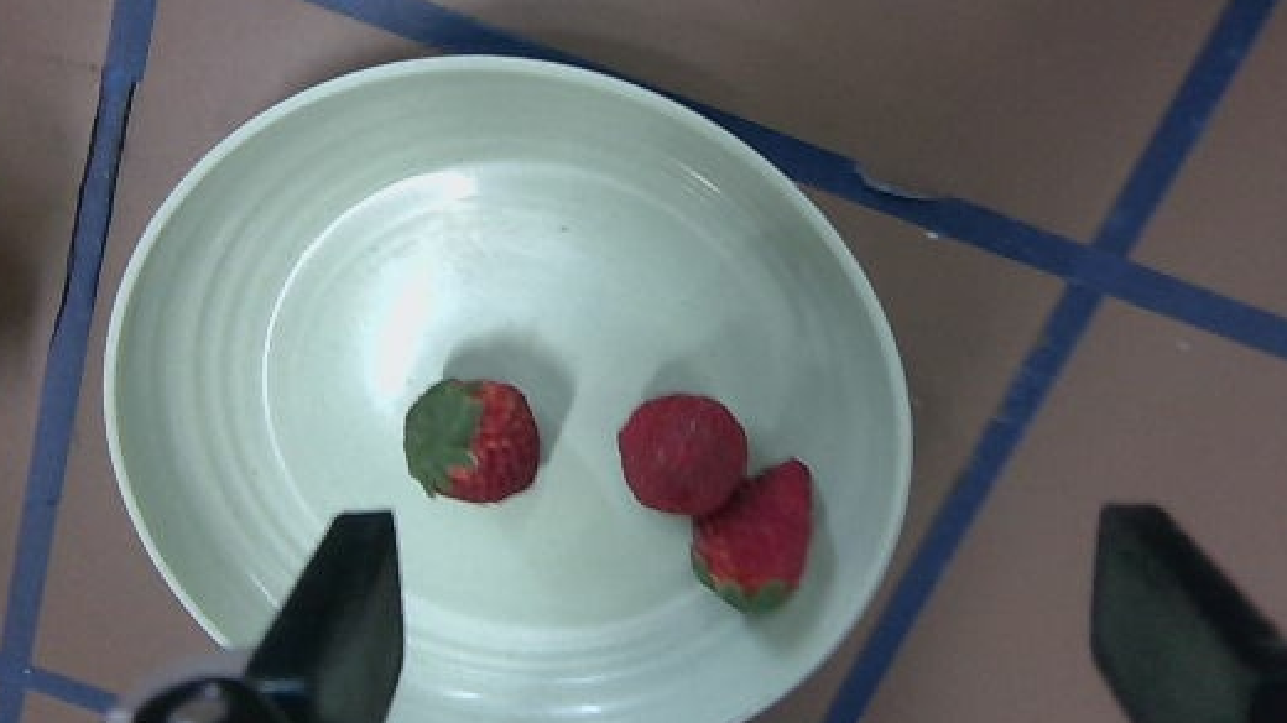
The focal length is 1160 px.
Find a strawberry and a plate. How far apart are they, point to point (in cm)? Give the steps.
Strawberry: pixel (473, 449), depth ≈ 27.0 cm
Plate: pixel (538, 226), depth ≈ 27.6 cm
Offset across the image ≈ 5.4 cm
Depth offset = 27.6 - 27.0 = 0.6 cm
Total distance = sqrt(offset across the image^2 + depth offset^2) = sqrt(5.4^2 + 0.6^2) = 5.4 cm
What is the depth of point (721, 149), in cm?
24.9
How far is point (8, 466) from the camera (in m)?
0.323
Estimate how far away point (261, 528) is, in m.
0.309
